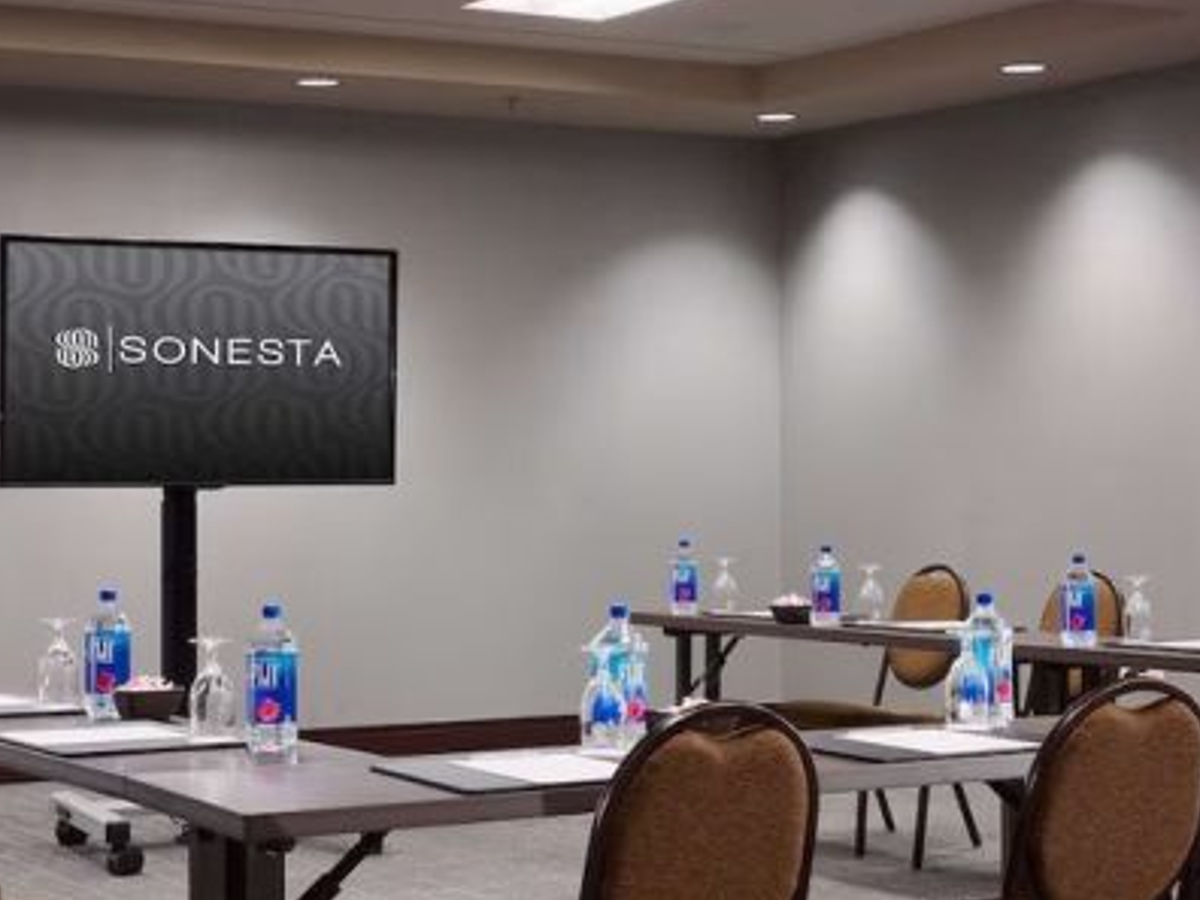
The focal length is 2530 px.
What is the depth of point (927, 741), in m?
4.102
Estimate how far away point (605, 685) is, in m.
4.184
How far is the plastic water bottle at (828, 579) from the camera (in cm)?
788.3
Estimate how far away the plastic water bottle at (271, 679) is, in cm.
410.9
